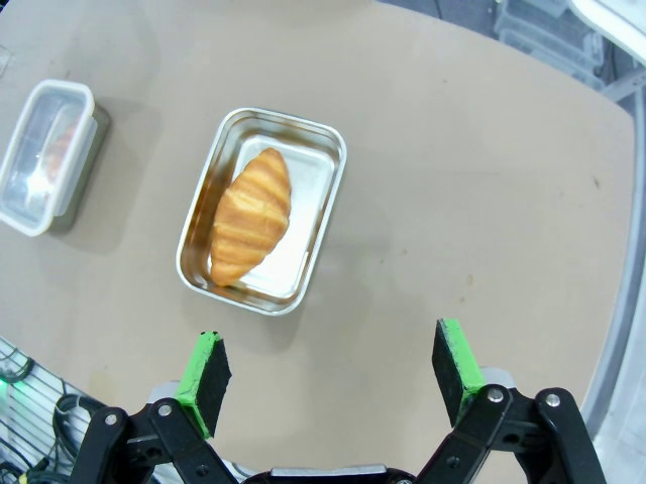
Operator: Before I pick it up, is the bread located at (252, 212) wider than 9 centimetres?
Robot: No.
